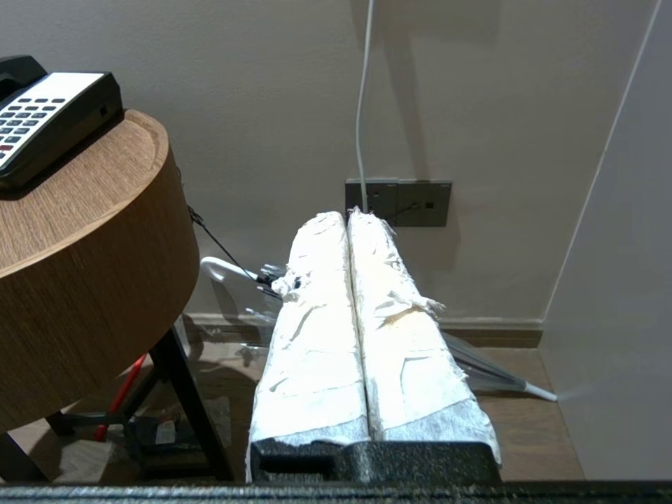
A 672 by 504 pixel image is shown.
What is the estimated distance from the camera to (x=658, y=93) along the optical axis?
1.896 ft

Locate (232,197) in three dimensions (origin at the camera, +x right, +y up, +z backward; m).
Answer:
(-0.185, 0.096, -0.788)

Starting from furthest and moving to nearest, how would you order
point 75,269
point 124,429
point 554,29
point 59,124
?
point 124,429
point 554,29
point 59,124
point 75,269

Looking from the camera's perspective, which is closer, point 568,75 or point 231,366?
point 568,75

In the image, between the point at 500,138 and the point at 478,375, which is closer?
the point at 500,138

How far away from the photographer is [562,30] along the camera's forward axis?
60.1 cm

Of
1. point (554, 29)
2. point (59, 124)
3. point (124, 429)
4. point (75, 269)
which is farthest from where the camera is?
point (124, 429)

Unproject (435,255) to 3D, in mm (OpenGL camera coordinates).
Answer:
(186, -7, -863)

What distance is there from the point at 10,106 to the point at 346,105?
429mm

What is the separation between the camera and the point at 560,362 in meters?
0.88

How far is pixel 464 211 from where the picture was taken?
0.79 meters

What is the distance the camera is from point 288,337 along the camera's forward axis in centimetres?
7.9

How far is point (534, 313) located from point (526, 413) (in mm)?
204

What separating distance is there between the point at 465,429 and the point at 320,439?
0.02 meters

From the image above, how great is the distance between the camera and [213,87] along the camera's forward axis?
0.66 m

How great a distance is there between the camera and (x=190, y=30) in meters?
0.61

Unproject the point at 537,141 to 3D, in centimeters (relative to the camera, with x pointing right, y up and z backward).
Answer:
(30.4, 16.8, -70.3)

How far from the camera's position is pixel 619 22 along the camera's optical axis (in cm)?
59.4

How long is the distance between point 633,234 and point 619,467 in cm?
34.9

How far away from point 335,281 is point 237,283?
0.87 m

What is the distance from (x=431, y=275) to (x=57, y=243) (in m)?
0.69

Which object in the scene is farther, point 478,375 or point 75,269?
point 478,375

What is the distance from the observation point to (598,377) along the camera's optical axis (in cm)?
74.7
